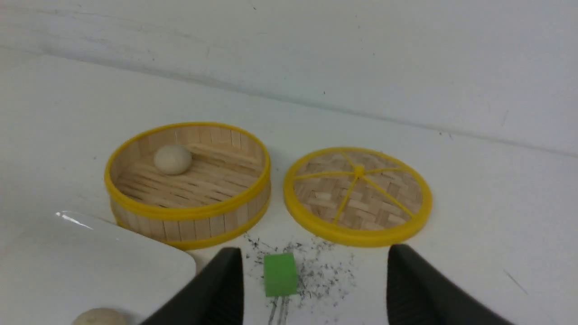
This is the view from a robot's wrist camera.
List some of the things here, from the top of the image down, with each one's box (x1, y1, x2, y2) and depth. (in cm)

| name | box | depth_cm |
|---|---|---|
| round bamboo steamer basket | [105, 122, 270, 250] | 58.1 |
| round bamboo steamer basket | [284, 148, 432, 247] | 57.6 |
| white tray | [0, 211, 196, 325] | 48.4 |
| green block | [264, 253, 298, 297] | 45.6 |

